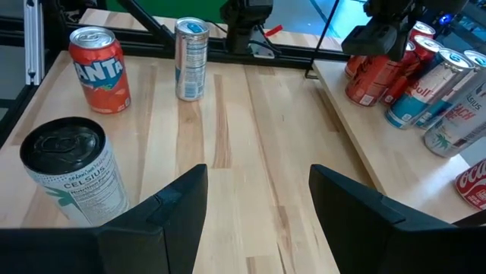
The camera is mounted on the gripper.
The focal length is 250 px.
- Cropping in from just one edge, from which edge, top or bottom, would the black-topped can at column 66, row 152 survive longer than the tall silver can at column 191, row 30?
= top
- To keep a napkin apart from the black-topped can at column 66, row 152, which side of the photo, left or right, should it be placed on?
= right
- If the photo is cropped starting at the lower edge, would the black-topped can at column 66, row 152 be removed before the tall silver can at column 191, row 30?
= yes
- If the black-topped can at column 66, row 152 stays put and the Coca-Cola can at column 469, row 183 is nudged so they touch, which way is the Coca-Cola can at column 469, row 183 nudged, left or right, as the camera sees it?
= left
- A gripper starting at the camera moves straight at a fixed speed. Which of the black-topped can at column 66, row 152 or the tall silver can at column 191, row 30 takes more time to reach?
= the tall silver can
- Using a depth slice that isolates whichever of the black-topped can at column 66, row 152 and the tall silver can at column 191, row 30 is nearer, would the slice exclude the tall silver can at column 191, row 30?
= yes
